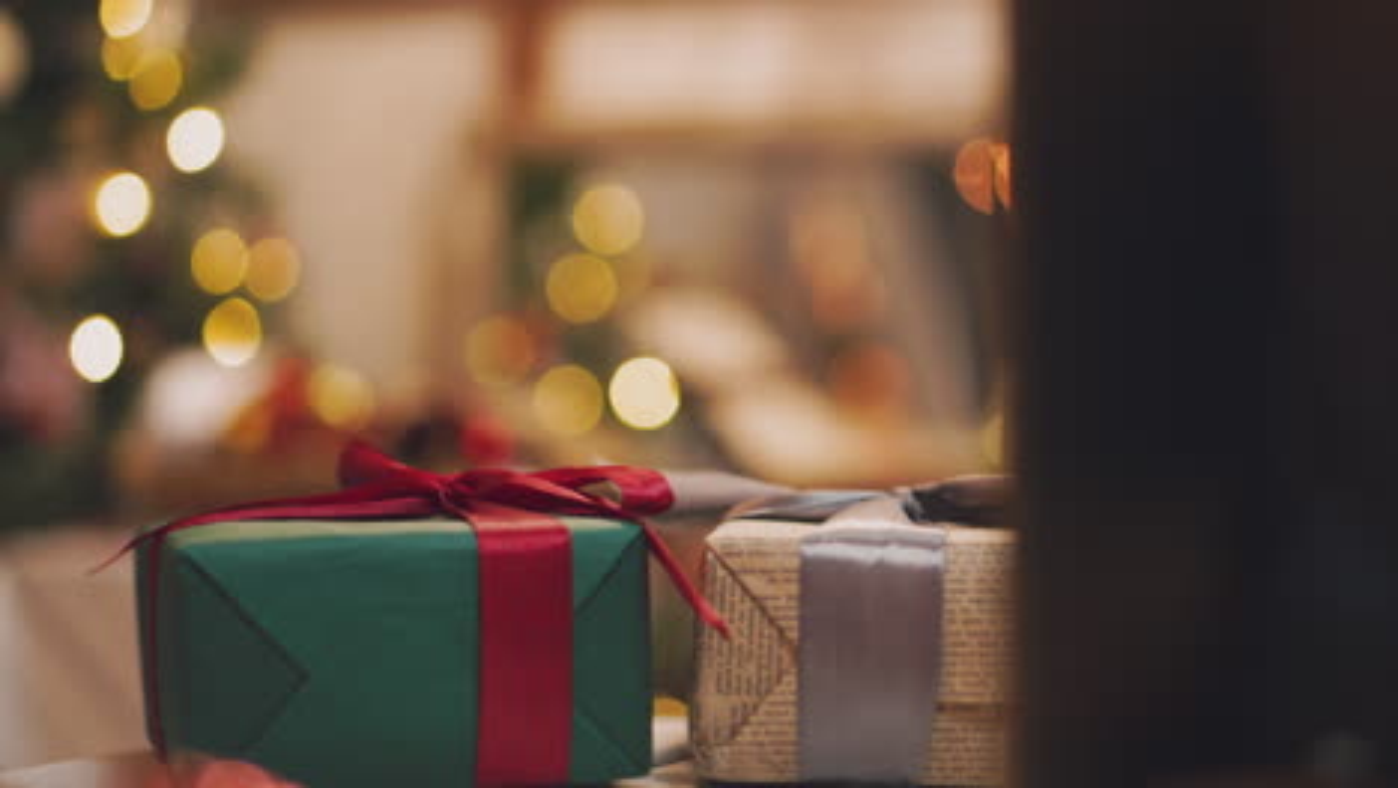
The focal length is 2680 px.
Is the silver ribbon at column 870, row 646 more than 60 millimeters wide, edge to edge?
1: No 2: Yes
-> 1
